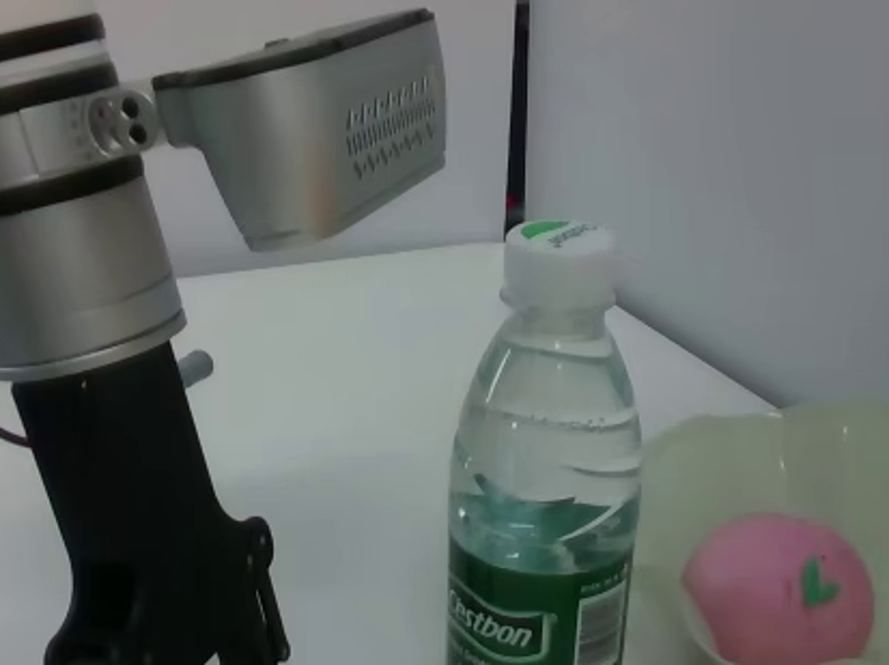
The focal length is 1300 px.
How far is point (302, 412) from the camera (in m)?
0.69
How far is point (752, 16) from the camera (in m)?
0.67
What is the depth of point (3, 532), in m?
0.58
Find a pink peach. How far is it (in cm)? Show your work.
Position in the image: (778, 588)
Endpoints: (685, 590), (872, 590)
Span in the image = 872 − 685 = 187 px
Real span ≈ 6.4 cm
Depth = focal length × real span / span in the image = 1300 × 6.4 / 187 = 44.5 cm
